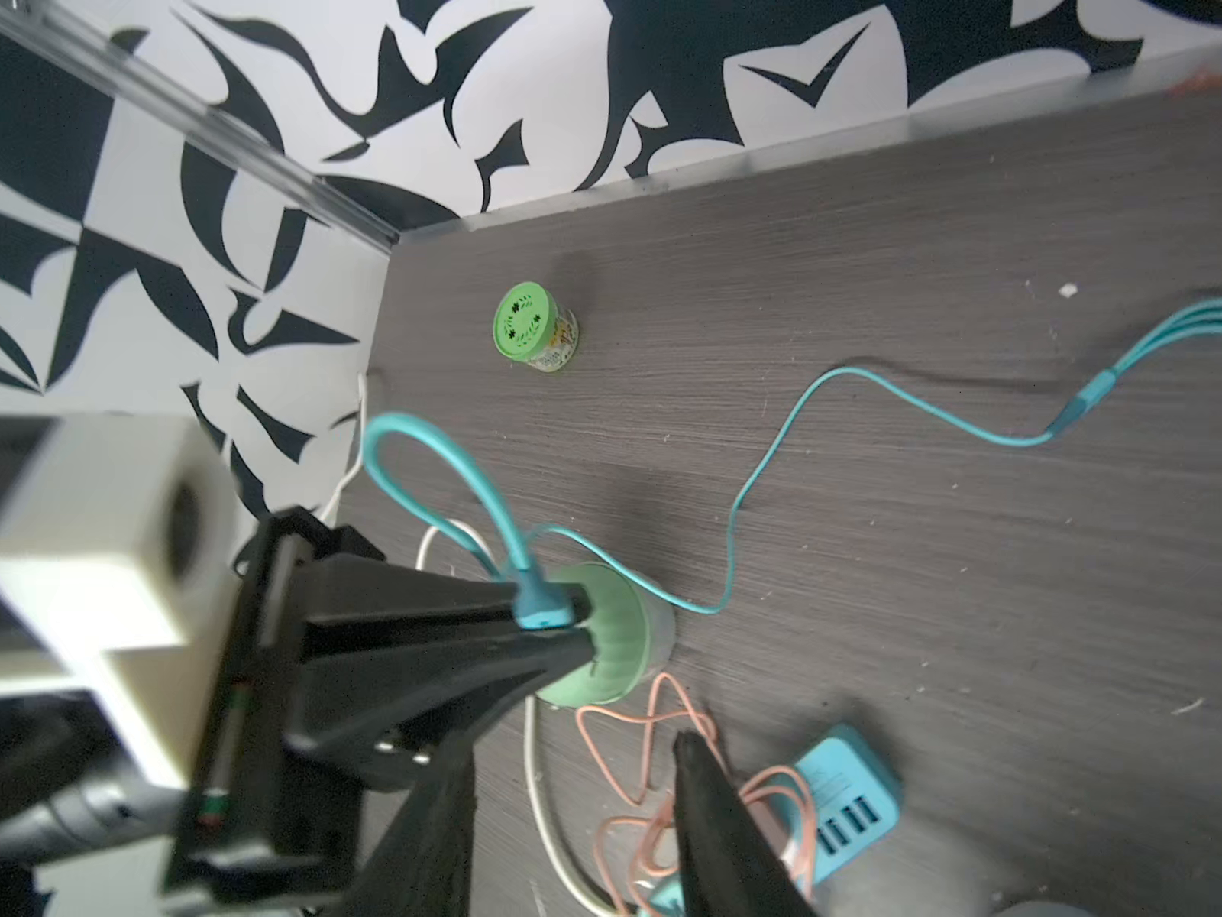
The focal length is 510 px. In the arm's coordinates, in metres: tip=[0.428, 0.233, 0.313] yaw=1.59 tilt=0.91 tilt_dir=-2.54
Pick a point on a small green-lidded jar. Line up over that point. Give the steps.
Small green-lidded jar: at (534, 328)
Going straight down, the gripper lands at: (861, 652)
Offset right in the picture ≈ -0.228 m
Offset up in the picture ≈ 0.251 m
Picture right, in the arm's axes = (cos(yaw), sin(yaw)) = (cos(1.59), sin(1.59)) = (-0.019, 1.000)
Picture up, in the arm's axes = (-sin(yaw), cos(yaw)) = (-1.000, -0.019)
Move = offset right · picture right + offset up · picture up = -0.228 · (-0.019, 1.000) + 0.251 · (-1.000, -0.019) = (-0.247, -0.233) m
New position = tip + move = (0.428, 0.233) + (-0.247, -0.233) = (0.181, 0.000) m
Length of the move = √((-0.247)² + (-0.233)²) = 0.340 m
Lined up before the move (within 0.02 m)? 0.340 ≥ 0.02, so no
